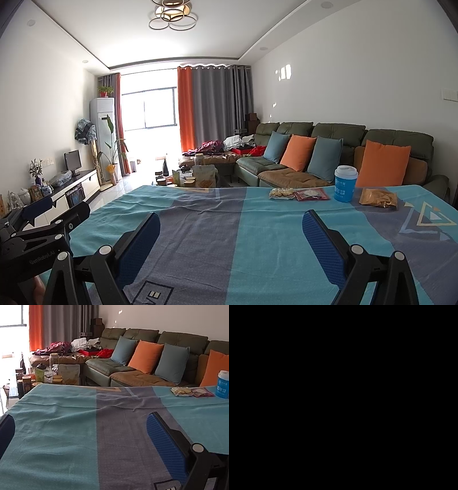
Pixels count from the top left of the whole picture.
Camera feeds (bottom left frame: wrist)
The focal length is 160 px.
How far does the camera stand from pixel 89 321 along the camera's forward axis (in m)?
3.571

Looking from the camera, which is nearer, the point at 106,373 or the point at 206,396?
the point at 206,396

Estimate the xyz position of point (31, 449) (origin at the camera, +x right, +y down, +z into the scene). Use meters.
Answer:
(-0.116, 0.081, 0.211)

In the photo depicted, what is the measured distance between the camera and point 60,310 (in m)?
3.133

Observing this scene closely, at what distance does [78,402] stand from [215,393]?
42.4 cm

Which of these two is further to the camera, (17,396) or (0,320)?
(0,320)

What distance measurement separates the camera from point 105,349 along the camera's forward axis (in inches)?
105.29

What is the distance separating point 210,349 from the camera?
4.691 ft

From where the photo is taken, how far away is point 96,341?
305.0cm

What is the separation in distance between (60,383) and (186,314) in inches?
67.77

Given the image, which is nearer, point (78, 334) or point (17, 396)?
point (17, 396)

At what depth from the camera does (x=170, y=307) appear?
1899mm

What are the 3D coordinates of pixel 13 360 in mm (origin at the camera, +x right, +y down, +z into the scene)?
(-2316, -804, 3177)

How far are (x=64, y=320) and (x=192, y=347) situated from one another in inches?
113.58

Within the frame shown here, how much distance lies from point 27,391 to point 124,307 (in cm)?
253.5

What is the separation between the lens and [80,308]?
10.933 ft

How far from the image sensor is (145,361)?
1905mm
